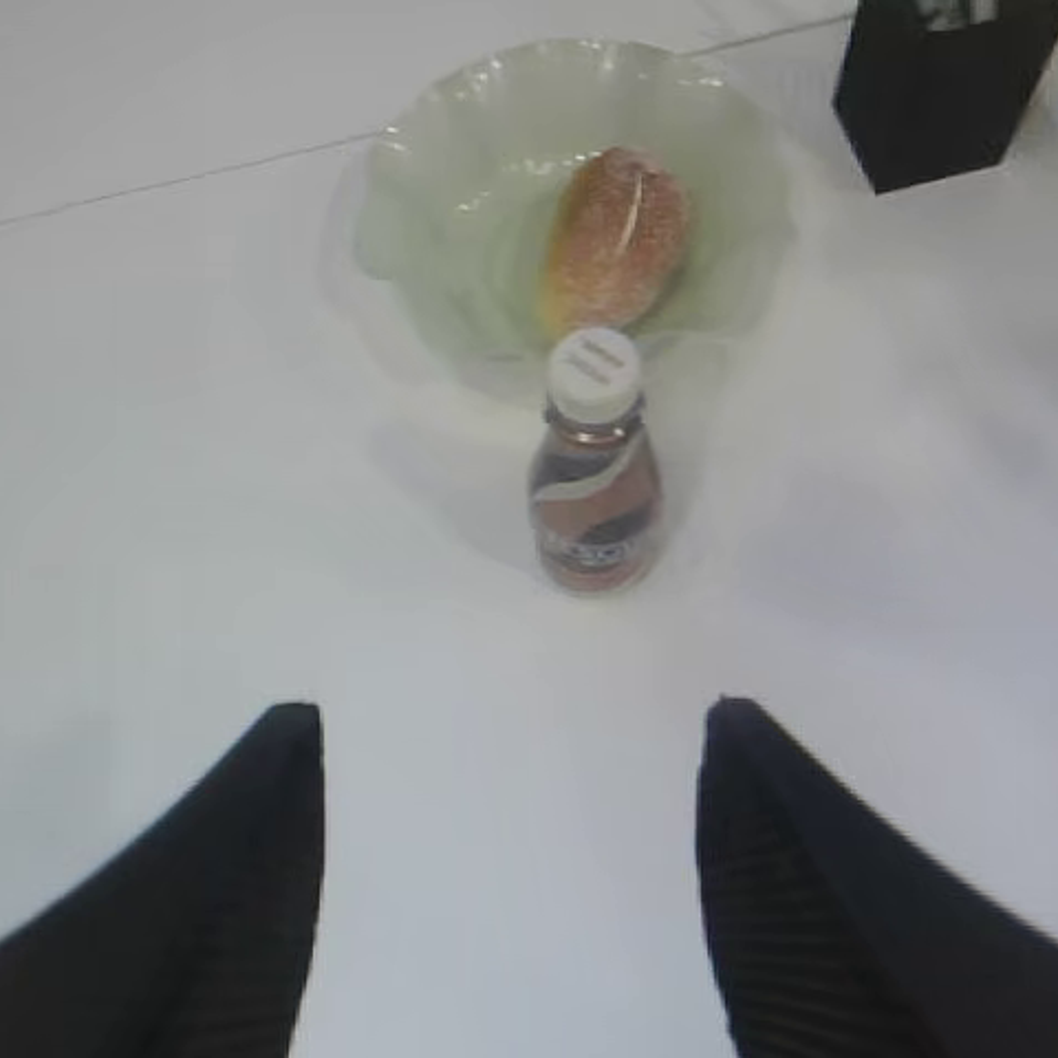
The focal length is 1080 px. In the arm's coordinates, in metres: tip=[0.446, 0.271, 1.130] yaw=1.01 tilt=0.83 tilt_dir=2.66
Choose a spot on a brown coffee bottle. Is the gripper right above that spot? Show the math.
Brown coffee bottle: at (600, 468)
Going straight down, the gripper lands at: (565, 965)
Offset right in the image: about 0.019 m
Offset up in the image: about 0.164 m
Image right, in the arm's axes = (cos(yaw), sin(yaw)) = (cos(1.01), sin(1.01)) = (0.532, 0.847)
Image up, in the arm's axes = (-sin(yaw), cos(yaw)) = (-0.847, 0.532)
Move = offset right * image right + offset up * image up = 0.019 * (0.532, 0.847) + 0.164 * (-0.847, 0.532) = (-0.129, 0.103) m
Target = tip + move = (0.446, 0.271) + (-0.129, 0.103) = (0.317, 0.374) m
Length of the move = sqrt((-0.129)^2 + 0.103^2) = 0.165 m
Lined up (within 0.02 m)? 0.165 >= 0.02, so no
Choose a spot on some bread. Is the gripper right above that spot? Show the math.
Bread: at (613, 230)
Going straight down, the gripper lands at: (565, 965)
Offset right in the image: about 0.031 m
Offset up in the image: about 0.322 m
Image right, in the arm's axes = (cos(yaw), sin(yaw)) = (cos(1.01), sin(1.01)) = (0.532, 0.847)
Image up, in the arm's axes = (-sin(yaw), cos(yaw)) = (-0.847, 0.532)
Move = offset right * image right + offset up * image up = 0.031 * (0.532, 0.847) + 0.322 * (-0.847, 0.532) = (-0.256, 0.198) m
Target = tip + move = (0.446, 0.271) + (-0.256, 0.198) = (0.190, 0.469) m
Length of the move = sqrt((-0.256)^2 + 0.198^2) = 0.324 m
Lined up (within 0.02 m)? 0.324 >= 0.02, so no
